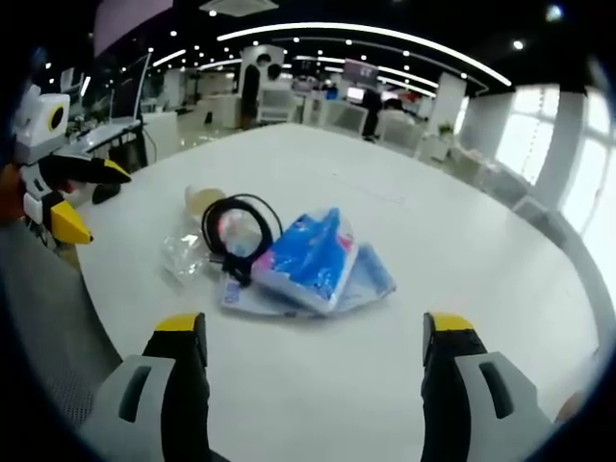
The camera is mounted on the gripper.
Quick one: depth of point [266, 107]? Give it in cm. Answer in a sentence.
Answer:
From the viewpoint of this photo, point [266, 107] is 250.7 cm away.
Give me the depth of point [431, 193]. Give it in cm. Tell me briefly.
Answer:
The distance between the lens and point [431, 193] is 58.0 cm.
Out of point [232, 109] and point [444, 158], which is closer in? Answer in a sentence.
Answer:
Comparing how far point [232, 109] and point [444, 158] are from the camera, the nearer is point [444, 158].
For point [218, 151] and point [412, 235], which is farther from the camera? Answer in a sentence.
Answer:
In terms of distance to the camera, between point [218, 151] and point [412, 235] the larger belongs to point [218, 151].
What's the 3D distance point [431, 193] to point [232, 109]? Give it in cm. Answer in a sentence.
Answer:
Taking depth into account, point [431, 193] and point [232, 109] are 432.2 cm apart.
If I drew a straight line from point [412, 235] to point [193, 325], how long would it be? Give it in cm. Tell me briefly.
Answer:
The estimated distance from point [193, 325] to point [412, 235] is 39.4 cm.
Estimate the real-world distance between point [444, 158] and point [266, 107]. Give it in cm. Tell me briefly.
Answer:
Point [444, 158] and point [266, 107] sit about 311.3 cm from each other.
How far is point [193, 325] from where the picture was taken? Give it in cm. Tell me briefly.
Answer:
The distance from the camera to point [193, 325] is 7.9 cm.
